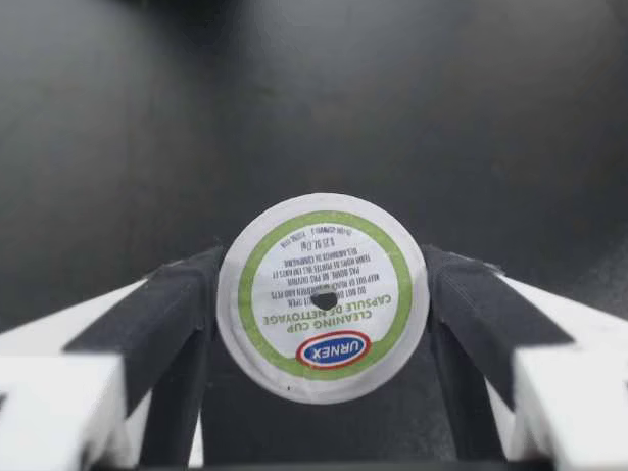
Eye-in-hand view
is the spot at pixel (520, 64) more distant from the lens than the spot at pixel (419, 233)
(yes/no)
yes
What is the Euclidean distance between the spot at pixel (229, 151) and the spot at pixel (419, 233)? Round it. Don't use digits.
twelve centimetres
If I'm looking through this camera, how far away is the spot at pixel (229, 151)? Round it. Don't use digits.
thirty-eight centimetres
